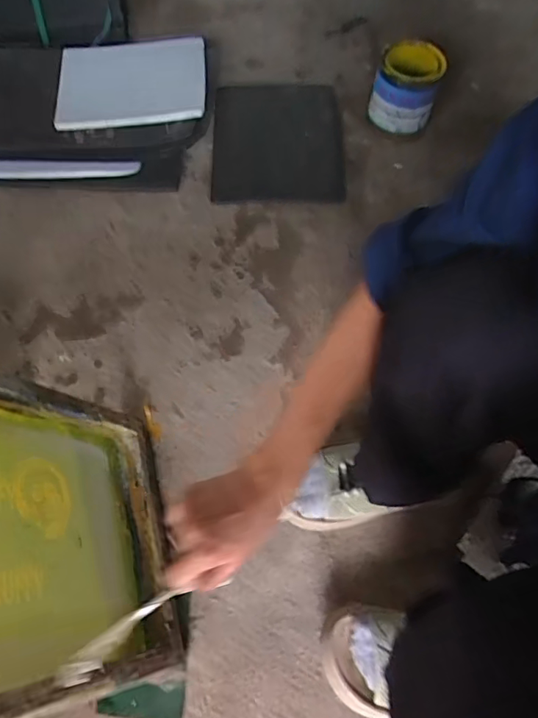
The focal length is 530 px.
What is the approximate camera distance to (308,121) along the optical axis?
102.3cm

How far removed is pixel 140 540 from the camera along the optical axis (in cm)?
63.3

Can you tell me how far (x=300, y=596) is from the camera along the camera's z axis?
63.2cm

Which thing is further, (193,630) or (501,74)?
(501,74)

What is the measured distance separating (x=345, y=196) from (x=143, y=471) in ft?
1.903

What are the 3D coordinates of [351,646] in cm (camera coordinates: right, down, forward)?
(8.8, 30.6, 56.6)

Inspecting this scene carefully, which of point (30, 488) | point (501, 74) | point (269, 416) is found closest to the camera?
point (30, 488)

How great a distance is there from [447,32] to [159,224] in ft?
2.887

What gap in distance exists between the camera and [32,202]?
2.904ft

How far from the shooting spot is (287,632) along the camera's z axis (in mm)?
610

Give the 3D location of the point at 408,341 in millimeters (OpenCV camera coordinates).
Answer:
(93, -12, 354)

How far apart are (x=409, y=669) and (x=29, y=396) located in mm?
415

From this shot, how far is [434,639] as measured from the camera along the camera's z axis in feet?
1.033

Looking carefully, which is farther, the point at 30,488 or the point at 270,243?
the point at 270,243

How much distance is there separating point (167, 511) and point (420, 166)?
2.516 ft

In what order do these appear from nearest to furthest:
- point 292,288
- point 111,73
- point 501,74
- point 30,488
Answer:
point 30,488 → point 292,288 → point 111,73 → point 501,74

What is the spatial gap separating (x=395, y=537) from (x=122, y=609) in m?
0.332

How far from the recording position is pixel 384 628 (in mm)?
551

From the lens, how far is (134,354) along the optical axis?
77.3cm

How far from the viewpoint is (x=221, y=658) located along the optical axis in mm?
597

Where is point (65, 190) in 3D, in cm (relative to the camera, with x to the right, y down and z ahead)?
(-34.5, -28.4, 89.9)

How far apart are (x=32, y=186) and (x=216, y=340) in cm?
44.0

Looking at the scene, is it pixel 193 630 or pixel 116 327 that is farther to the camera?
pixel 116 327
